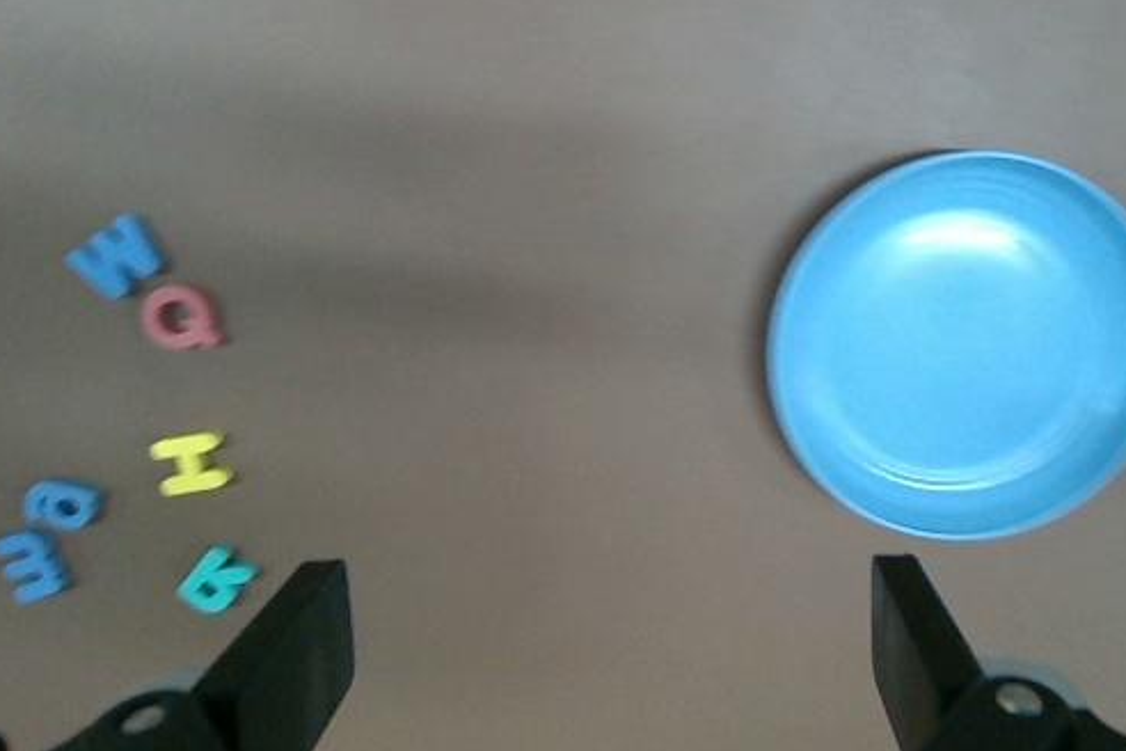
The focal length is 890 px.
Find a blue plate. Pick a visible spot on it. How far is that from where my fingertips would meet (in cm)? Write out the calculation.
Where the fingertips would meet: at (612, 569), depth ~ 16.4 cm
Blue plate: at (973, 323), depth ~ 45.2 cm
Forward = object depth - fingertip depth = 45.2 - 16.4 = 28.8 cm
Right of the fingertips ~ 16.6 cm
Down from the fingertips ~ -2.0 cm
Straight-line distance = sqrt(forward**2 + right**2 + down**2) = sqrt(28.8**2 + 16.6**2 + (-2.0)**2) = 33.3 cm
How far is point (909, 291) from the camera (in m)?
0.449
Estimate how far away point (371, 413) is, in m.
0.460
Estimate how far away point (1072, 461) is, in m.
0.453
